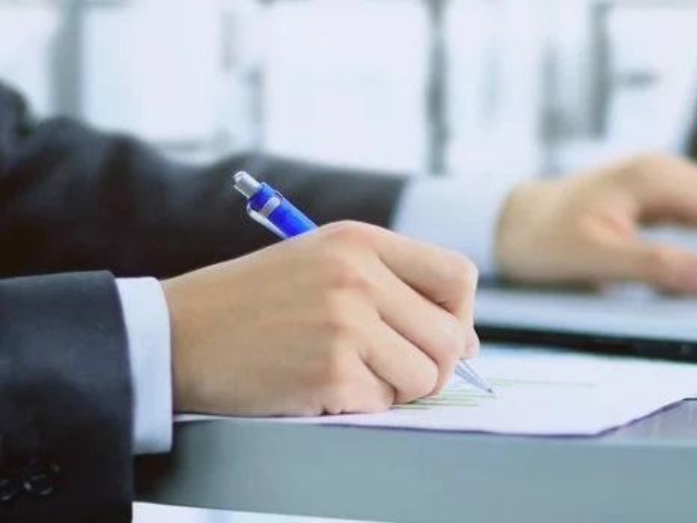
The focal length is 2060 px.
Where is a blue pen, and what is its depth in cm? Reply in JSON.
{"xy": [299, 224], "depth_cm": 80.7}
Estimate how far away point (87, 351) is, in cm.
72.7
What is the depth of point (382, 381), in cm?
77.5
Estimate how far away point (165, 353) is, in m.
0.754
